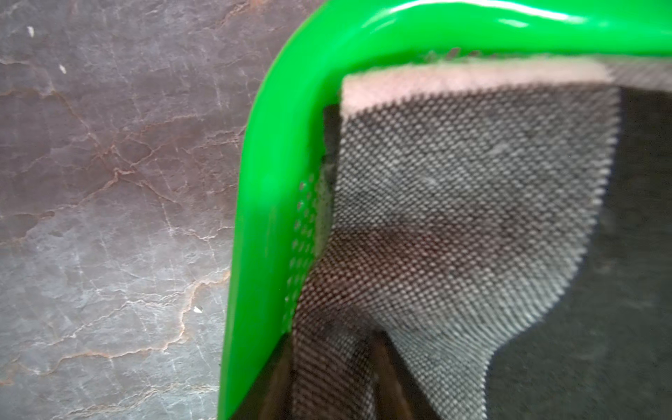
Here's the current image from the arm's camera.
What is the depth value of the point at (183,131)?

16.8 centimetres

Range to the point at (87,229)?

17.3 centimetres

From where the camera stands, is the point at (90,304) or the point at (318,30) closer?

the point at (318,30)

